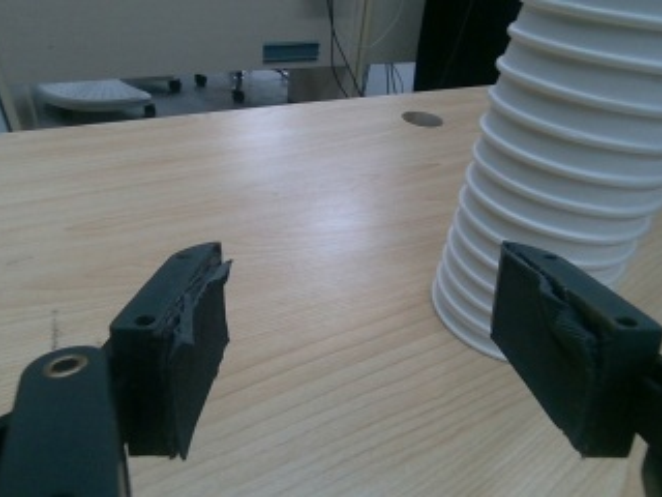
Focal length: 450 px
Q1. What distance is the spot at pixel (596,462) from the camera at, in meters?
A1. The camera is 0.206 meters from the spot at pixel (596,462).

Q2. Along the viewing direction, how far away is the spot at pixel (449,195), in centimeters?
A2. Looks like 39.2 centimeters.

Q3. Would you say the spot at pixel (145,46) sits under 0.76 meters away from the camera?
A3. Nope.

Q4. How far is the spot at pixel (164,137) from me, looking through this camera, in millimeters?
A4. The spot at pixel (164,137) sits about 430 millimeters away.

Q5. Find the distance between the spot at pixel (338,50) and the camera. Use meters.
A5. 1.658 meters.

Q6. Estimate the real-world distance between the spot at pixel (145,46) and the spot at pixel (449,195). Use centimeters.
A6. About 132.5 centimeters, straight-line.

